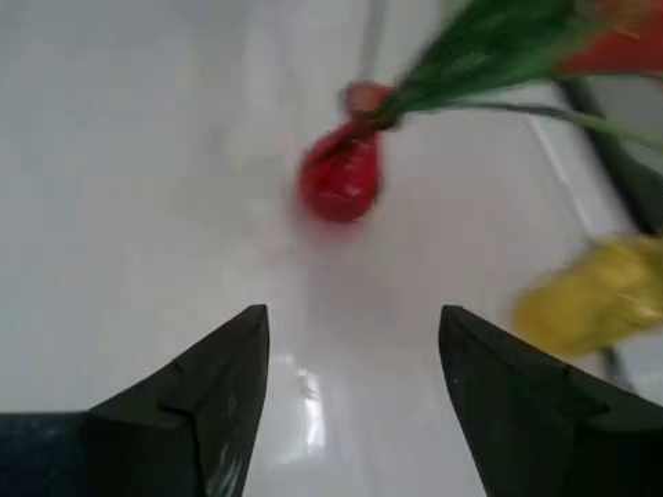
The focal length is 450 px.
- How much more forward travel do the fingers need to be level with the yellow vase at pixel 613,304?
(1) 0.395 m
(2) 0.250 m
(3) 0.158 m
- 3
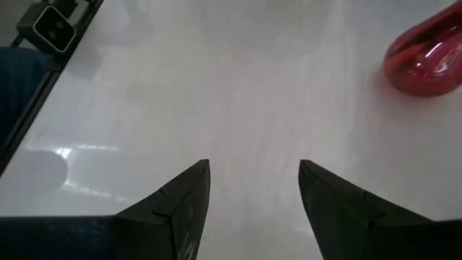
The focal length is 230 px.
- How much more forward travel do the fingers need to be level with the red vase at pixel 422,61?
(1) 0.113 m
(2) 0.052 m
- 1
